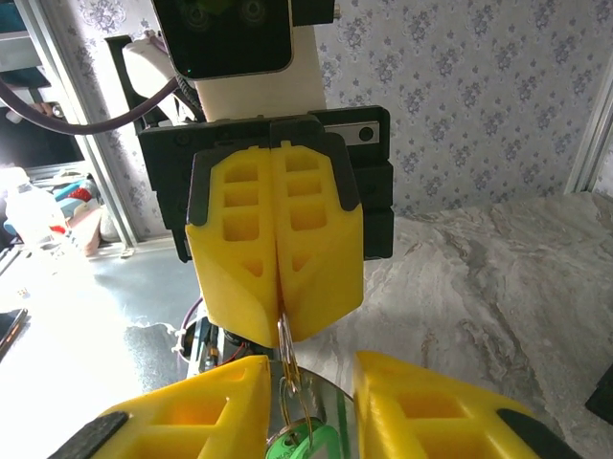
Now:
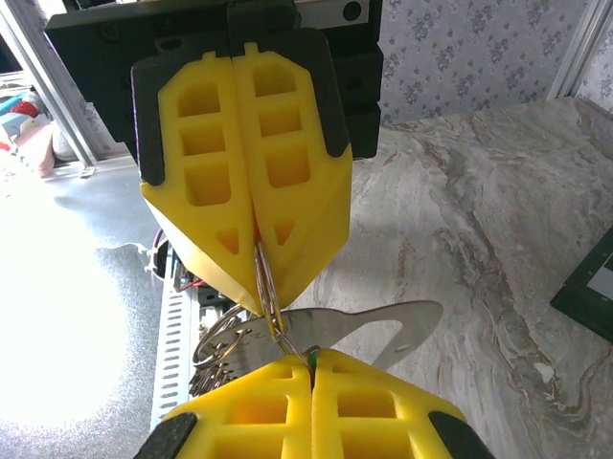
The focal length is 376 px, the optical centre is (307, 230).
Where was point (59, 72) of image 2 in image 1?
[116, 166]
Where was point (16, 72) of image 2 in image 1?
[78, 161]
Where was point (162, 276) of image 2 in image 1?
[187, 358]
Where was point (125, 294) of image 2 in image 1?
[151, 374]
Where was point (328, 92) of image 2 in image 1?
moved
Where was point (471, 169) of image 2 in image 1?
[493, 260]
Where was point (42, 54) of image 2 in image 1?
[105, 151]
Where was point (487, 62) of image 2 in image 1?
[502, 160]
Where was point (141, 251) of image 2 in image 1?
[170, 331]
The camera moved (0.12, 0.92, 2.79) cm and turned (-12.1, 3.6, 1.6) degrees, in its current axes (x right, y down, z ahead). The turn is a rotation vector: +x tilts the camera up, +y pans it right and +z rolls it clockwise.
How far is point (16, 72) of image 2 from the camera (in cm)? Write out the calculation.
In image 1: (78, 161)
Lens distortion: small
Corrected for the turn = (78, 161) rotated by (12.1, -3.6, -1.6) degrees = (25, 77)
Shift in x = 25 - 16 = 9 px, too small to triangulate
Depth by eye ≈ 100.2 cm
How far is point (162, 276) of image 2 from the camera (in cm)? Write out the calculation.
In image 1: (187, 358)
Lens distortion: small
Corrected for the turn = (187, 358) rotated by (12.1, -3.6, -1.6) degrees = (169, 279)
Shift in x = 169 - 162 = 7 px, too small to triangulate
Depth by eye ≈ 52.5 cm
